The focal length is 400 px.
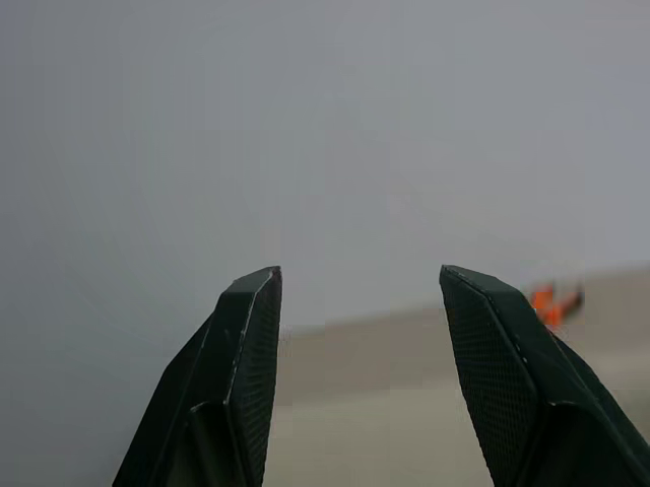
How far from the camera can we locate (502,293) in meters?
0.076

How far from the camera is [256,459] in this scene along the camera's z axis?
69mm

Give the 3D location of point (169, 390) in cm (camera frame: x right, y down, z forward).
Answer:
(-2.5, 2.3, 6.4)

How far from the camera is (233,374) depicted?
2.42 inches

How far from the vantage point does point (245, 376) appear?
0.066m

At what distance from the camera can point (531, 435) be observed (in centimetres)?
6.1

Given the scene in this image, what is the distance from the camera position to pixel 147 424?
0.060 meters

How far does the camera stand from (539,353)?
63 millimetres

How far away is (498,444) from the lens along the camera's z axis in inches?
2.80

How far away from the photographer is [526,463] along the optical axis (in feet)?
0.207

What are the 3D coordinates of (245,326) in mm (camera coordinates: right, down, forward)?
(-14, 14, 69)

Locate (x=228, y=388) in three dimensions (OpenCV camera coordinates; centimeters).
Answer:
(-1.5, 2.1, 6.0)
